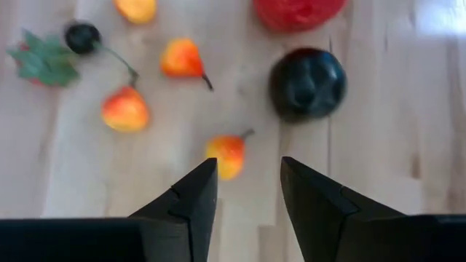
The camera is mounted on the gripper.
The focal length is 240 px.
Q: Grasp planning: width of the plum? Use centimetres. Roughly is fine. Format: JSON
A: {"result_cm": 5}
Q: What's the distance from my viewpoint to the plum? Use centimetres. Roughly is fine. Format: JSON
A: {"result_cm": 16}
